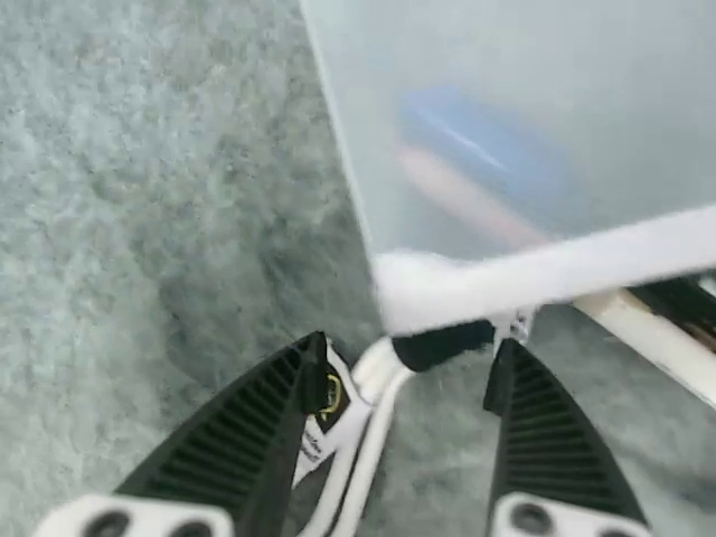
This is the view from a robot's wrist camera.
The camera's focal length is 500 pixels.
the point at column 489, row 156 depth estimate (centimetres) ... 13
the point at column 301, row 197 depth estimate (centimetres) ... 15
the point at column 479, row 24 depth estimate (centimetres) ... 13
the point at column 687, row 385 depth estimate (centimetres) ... 12
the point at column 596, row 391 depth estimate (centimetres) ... 13
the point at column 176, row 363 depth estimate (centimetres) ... 16
